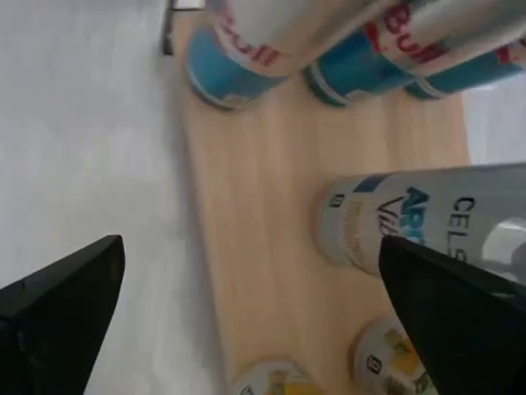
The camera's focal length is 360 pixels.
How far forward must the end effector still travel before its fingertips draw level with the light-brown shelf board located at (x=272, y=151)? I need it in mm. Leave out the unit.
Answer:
112
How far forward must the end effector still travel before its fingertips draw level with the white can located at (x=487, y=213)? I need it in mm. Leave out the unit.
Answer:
16
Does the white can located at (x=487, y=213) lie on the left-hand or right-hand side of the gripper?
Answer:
right
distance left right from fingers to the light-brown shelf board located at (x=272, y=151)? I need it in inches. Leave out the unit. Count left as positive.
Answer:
-0.8
